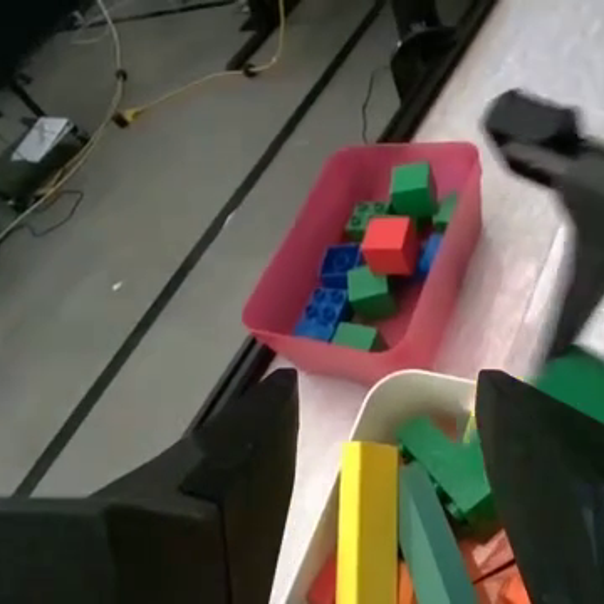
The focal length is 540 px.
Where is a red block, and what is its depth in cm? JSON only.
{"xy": [391, 242], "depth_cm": 37.7}
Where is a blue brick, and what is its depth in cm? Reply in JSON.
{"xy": [343, 259], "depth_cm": 43.7}
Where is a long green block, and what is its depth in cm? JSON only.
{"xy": [432, 556], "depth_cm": 23.0}
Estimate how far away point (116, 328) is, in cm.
193.0
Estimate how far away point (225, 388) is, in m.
0.420
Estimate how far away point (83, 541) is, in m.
0.036
